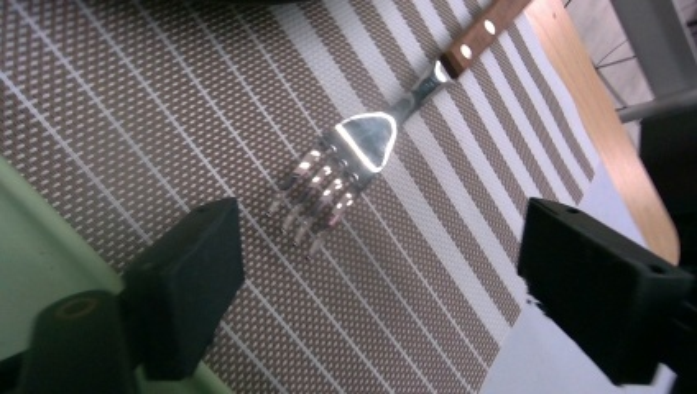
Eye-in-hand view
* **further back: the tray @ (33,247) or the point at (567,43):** point at (567,43)
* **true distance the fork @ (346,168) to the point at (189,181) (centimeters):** 5.1
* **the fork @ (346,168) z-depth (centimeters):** 12.6
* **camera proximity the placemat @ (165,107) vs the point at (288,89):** placemat @ (165,107)
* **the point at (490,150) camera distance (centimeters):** 17.1
